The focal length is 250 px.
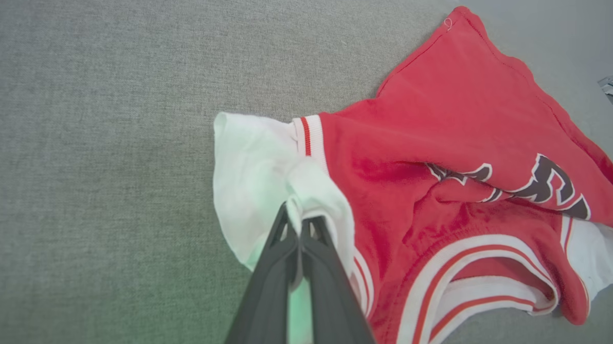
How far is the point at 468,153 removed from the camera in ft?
0.529

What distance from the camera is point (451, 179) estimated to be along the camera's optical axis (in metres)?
0.162

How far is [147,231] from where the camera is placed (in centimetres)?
12.0

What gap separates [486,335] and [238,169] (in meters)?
0.203

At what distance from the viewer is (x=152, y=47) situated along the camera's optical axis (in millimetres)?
154

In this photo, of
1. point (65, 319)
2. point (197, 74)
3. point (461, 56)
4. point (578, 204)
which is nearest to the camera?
point (65, 319)

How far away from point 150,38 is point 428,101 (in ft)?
0.669

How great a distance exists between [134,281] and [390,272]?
5.17 inches

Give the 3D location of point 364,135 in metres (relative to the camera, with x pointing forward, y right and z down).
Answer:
(0.150, 0.034, -0.022)

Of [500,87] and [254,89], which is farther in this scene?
[500,87]

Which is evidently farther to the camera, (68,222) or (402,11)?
(402,11)

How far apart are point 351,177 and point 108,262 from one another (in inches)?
5.03

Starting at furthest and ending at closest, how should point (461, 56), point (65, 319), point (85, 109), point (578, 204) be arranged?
point (461, 56)
point (578, 204)
point (85, 109)
point (65, 319)

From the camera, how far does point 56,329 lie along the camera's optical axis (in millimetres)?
98

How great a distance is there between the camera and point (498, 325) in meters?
0.172

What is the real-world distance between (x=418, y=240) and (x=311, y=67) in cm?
14.0

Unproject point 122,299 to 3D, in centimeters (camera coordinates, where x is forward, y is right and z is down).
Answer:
(10.9, -8.5, 5.9)

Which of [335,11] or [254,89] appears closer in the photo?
[254,89]

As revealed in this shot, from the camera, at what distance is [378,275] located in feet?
0.436

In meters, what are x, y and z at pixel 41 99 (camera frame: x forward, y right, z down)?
(0.124, -0.138, -0.038)

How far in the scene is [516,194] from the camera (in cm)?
17.6

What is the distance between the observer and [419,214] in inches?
6.07

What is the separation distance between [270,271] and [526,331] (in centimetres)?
23.1
